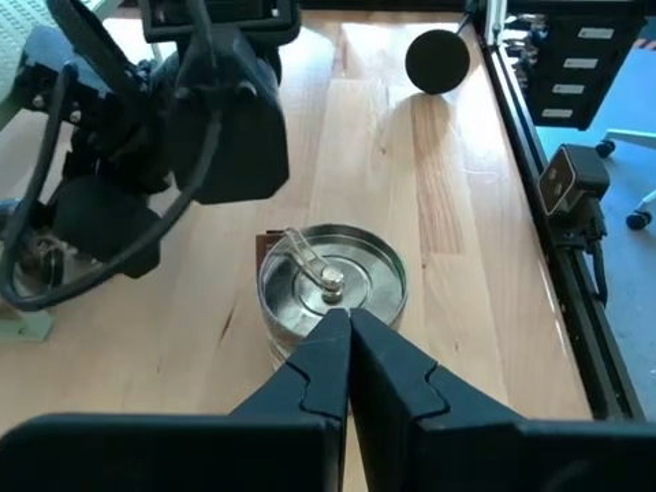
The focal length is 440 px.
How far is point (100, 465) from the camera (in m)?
0.036
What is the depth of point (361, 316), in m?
0.100
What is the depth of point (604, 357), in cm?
28.6
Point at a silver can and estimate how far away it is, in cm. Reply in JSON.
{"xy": [331, 268], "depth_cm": 22.9}
